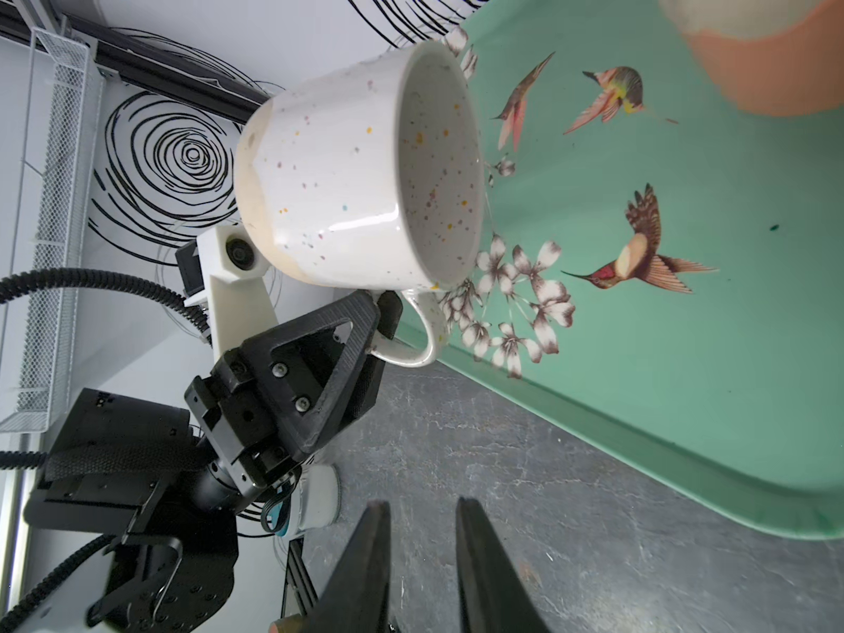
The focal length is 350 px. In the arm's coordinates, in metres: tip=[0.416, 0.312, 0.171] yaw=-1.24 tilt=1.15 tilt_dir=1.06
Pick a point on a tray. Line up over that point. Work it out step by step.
Tray: pixel (749, 383)
Where the gripper would land: (663, 480)
Offset right in the image ≈ 0.035 m
Offset up in the image ≈ 0.041 m
Image right, in the arm's axes = (cos(yaw), sin(yaw)) = (cos(-1.24), sin(-1.24)) = (0.325, -0.946)
Image up, in the arm's axes = (-sin(yaw), cos(yaw)) = (0.946, 0.325)
Move = offset right × image right + offset up × image up = 0.035 × (0.325, -0.946) + 0.041 × (0.946, 0.325) = (0.050, -0.020) m
New position = tip + move = (0.416, 0.312) + (0.050, -0.020) = (0.466, 0.292) m
Length of the move = √(0.050² + (-0.020)²) = 0.054 m
Lined up before the move (within 0.02 m)? 0.054 ≥ 0.02, so no
